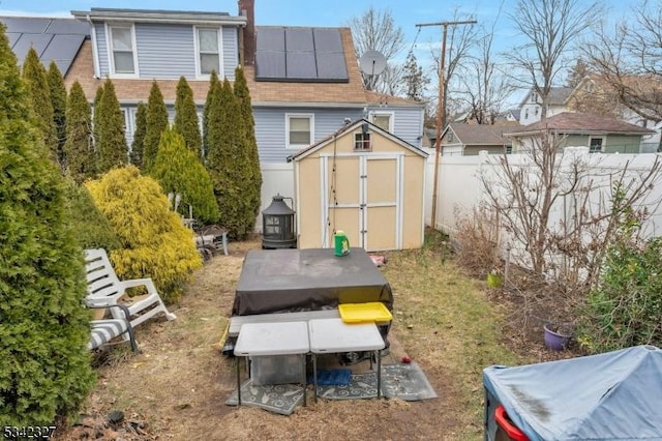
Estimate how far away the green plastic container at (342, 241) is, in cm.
504.3
